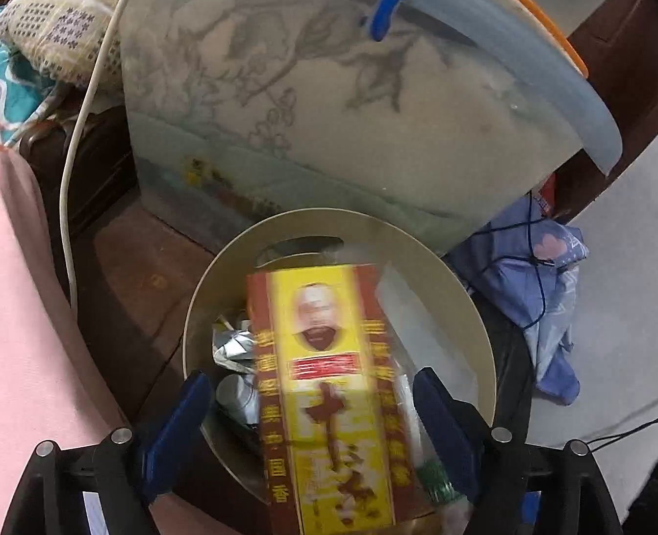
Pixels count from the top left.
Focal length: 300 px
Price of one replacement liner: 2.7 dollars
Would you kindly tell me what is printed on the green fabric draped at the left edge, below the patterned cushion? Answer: The large fabric at the left edge is actually pink rather than green, and it looks plain.
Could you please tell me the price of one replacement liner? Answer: One replacement liner costs 2.7 dollars.
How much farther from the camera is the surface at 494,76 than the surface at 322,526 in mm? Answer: 41 millimeters.
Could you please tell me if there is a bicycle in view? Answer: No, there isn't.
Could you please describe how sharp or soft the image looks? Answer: The image looks somewhat soft, with fine details such as small print slightly blurred.
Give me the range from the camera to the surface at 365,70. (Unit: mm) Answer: 154 millimeters.
